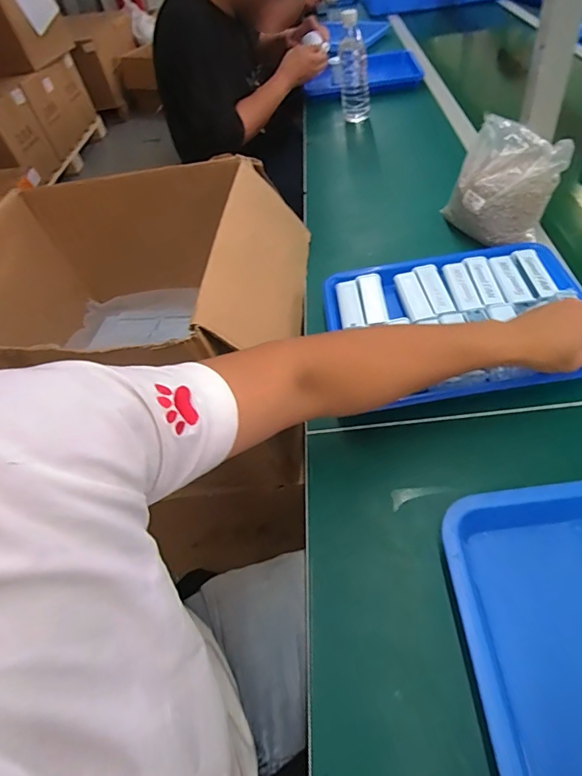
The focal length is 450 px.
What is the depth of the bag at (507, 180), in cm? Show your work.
Opposite edges: (531, 131), (475, 241)
Real span: about 18.5 cm
Apparent span = sqrt((531 - 475)^2 + (241 - 131)^2) = 123 px
Distance = focal length * real span / apparent span = 450 * 18.5 / 123 = 67.7 cm
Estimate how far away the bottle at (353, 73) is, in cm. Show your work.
Opposite edges: (350, 8), (356, 124)
Real span: about 27.5 cm
Apparent span = sqrt((356 - 350)^2 + (124 - 8)^2) = 116 px
Distance = focal length * real span / apparent span = 450 * 27.5 / 116 = 106.7 cm
